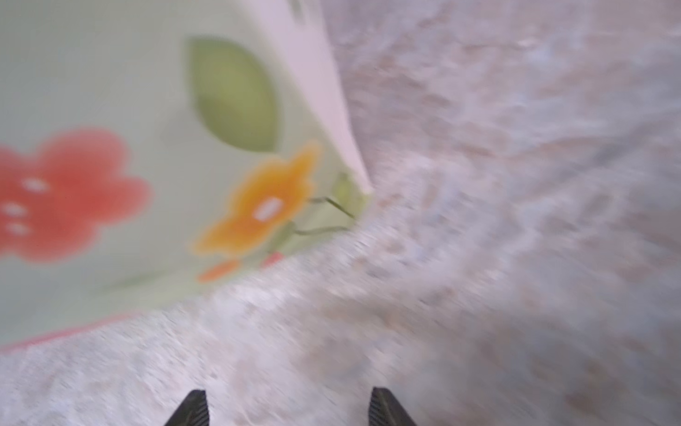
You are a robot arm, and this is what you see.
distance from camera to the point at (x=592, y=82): 16.2 cm.
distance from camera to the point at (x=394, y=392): 12.7 cm.
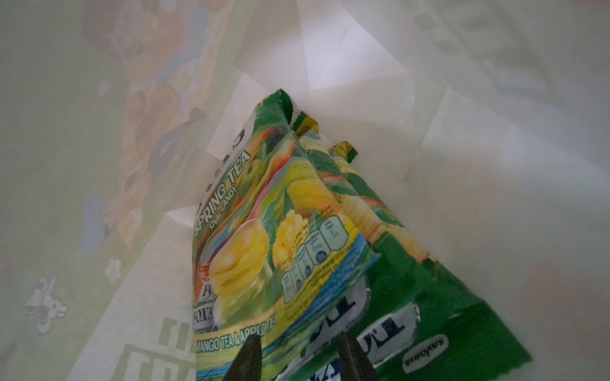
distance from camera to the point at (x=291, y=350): 10.0 cm.
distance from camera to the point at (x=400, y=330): 10.0 cm.
